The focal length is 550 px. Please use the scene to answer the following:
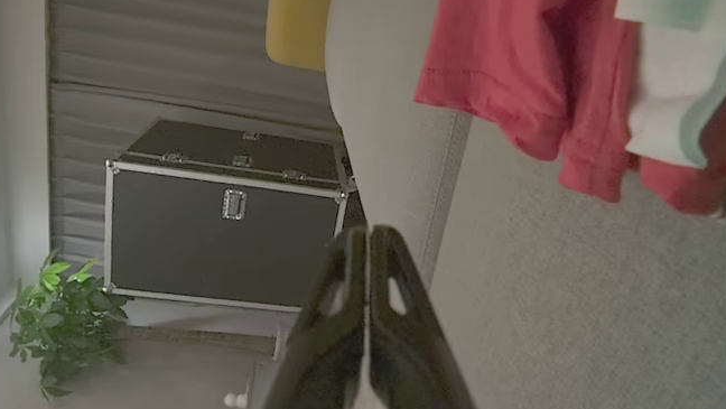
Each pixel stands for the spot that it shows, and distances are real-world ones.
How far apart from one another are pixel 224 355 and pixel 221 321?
0.914ft

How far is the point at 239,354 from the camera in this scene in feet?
12.447

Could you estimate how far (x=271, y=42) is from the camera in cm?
280.3

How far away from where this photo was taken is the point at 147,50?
352.0 cm

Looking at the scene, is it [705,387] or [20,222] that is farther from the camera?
[20,222]

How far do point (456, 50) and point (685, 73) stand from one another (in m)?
0.114

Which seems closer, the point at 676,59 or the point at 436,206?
the point at 676,59

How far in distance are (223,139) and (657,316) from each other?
328.0 cm

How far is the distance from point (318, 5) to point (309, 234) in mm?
1143

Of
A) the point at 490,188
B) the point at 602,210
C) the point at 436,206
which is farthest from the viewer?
the point at 436,206

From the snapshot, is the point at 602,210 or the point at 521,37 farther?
the point at 602,210

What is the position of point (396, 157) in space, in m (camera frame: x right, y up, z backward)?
(0.042, 0.060, -0.702)

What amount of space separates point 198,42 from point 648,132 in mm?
3708

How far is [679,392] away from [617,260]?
5.1cm

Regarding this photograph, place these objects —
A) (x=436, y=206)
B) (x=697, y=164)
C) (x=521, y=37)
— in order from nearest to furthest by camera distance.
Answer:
(x=697, y=164) < (x=521, y=37) < (x=436, y=206)

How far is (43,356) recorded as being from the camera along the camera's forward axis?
3236mm

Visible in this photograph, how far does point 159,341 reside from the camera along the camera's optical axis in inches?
138.42

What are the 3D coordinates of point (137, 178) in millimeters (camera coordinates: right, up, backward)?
(-1092, 125, -2665)

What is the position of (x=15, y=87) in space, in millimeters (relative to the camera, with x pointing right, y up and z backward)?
(-2208, 741, -3465)

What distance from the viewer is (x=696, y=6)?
0.429ft

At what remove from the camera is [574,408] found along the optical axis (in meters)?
0.208

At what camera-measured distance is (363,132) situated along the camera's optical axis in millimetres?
935

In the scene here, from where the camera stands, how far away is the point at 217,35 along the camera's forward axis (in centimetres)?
351.8
